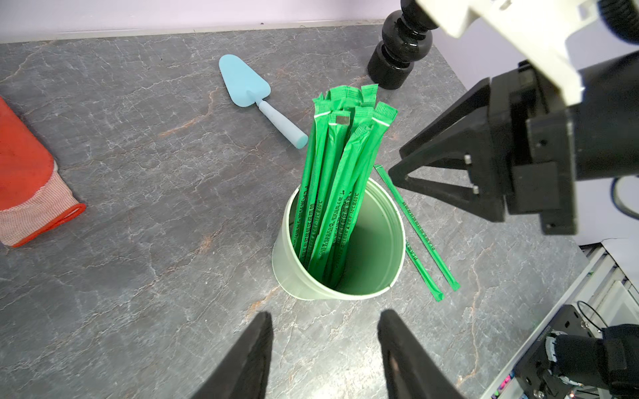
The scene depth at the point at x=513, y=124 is 4.7 in.
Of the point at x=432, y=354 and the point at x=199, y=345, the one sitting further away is the point at x=432, y=354.
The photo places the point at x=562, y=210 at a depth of 4.7 in.
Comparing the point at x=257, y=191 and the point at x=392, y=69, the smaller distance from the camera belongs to the point at x=257, y=191.
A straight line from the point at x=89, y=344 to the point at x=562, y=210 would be 16.0 in long.
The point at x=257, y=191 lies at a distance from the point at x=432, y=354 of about 13.3 in.
